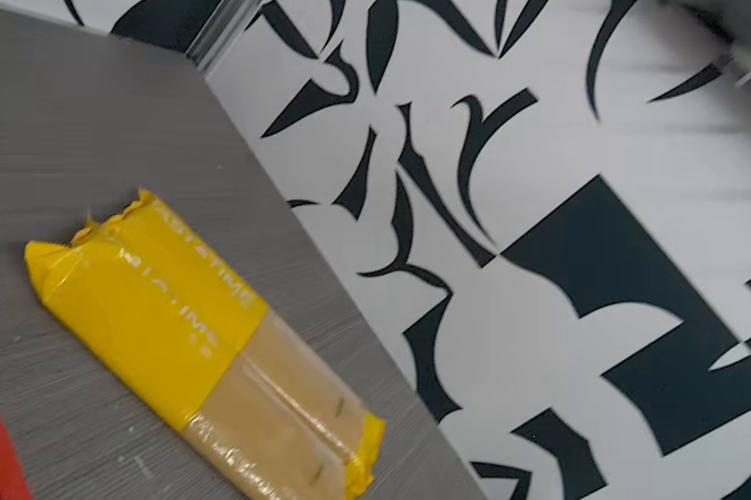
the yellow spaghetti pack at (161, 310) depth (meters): 0.440
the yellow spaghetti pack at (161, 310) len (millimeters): 293
